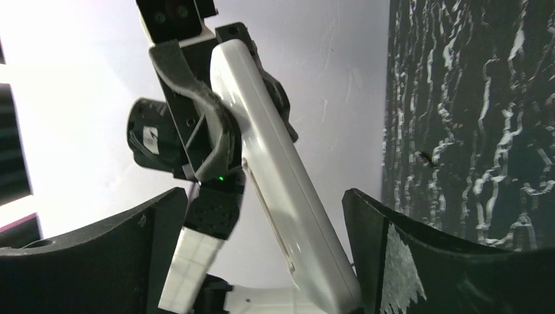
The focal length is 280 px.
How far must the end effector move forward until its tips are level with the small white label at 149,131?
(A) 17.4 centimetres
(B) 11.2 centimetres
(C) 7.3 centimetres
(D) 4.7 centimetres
(B) 11.2 centimetres
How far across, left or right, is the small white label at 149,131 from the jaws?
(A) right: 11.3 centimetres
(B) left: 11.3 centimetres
(B) left: 11.3 centimetres
